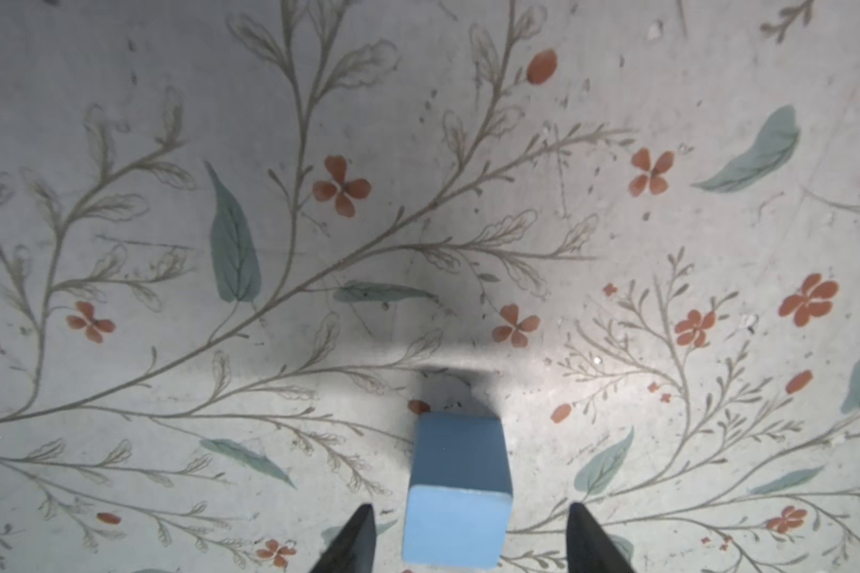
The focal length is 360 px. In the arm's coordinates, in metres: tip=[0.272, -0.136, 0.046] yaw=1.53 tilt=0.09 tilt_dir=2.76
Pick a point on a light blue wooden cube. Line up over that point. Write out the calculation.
Light blue wooden cube: pixel (458, 498)
Where the gripper would land: (466, 505)
Gap right in the picture: about -0.002 m
Gap up in the picture: about 0.003 m
Picture right, in the arm's axes = (cos(yaw), sin(yaw)) = (cos(1.53), sin(1.53)) = (0.041, 0.999)
Picture up, in the arm's axes = (-sin(yaw), cos(yaw)) = (-0.999, 0.041)
Move = gap right * picture right + gap up * picture up = -0.002 * (0.041, 0.999) + 0.003 * (-0.999, 0.041) = (-0.003, -0.002) m
Goal = tip + move = (0.272, -0.136) + (-0.003, -0.002) = (0.269, -0.138) m
Length of the move = sqrt((-0.003)^2 + (-0.002)^2) = 0.004 m
Lined up before moving (within 0.02 m)? 0.004 < 0.02, so yes
